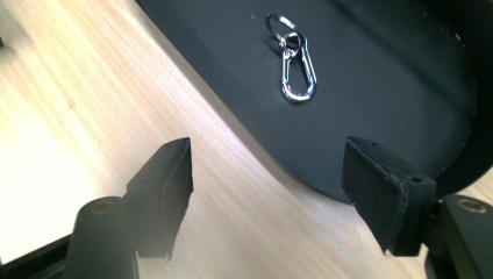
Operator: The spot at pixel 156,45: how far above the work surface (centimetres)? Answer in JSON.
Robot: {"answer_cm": 0.0}
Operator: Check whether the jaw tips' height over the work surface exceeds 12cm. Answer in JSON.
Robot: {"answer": false}
